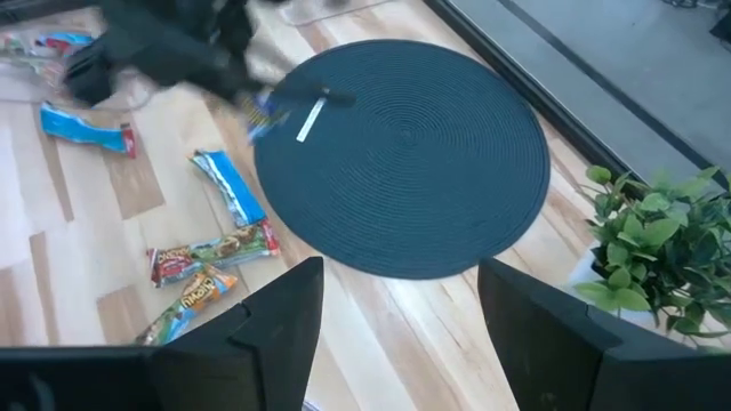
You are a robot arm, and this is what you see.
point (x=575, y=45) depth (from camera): 1.997m.
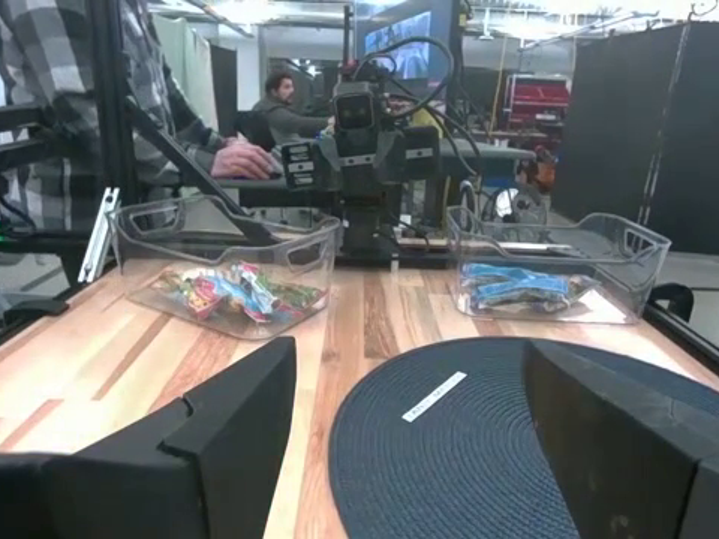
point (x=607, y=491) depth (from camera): 0.076m.
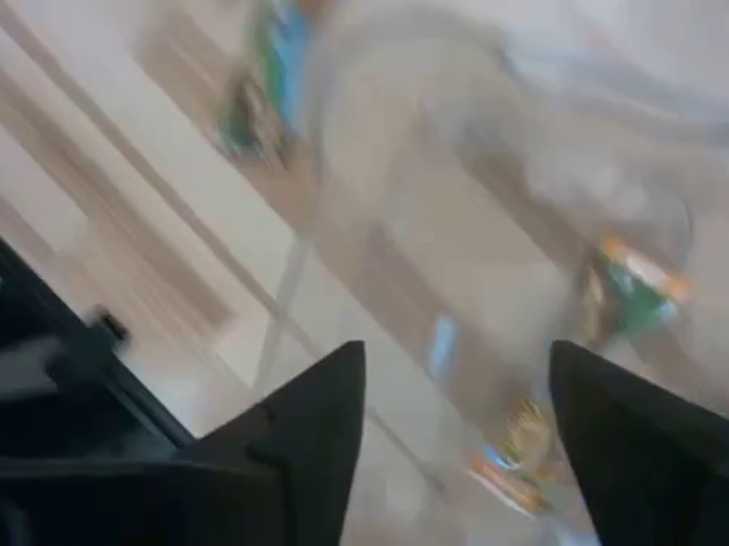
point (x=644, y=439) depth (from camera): 0.067m.
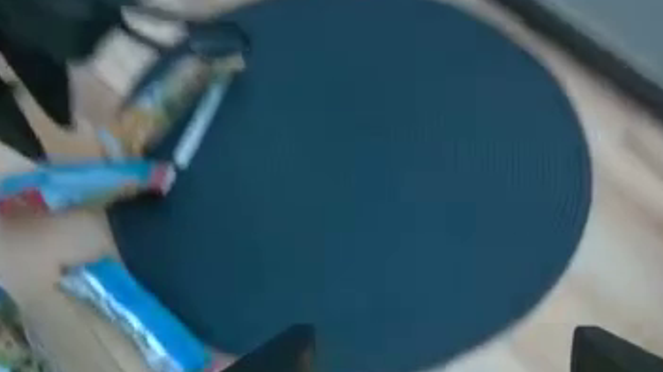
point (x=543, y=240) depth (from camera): 0.447m.
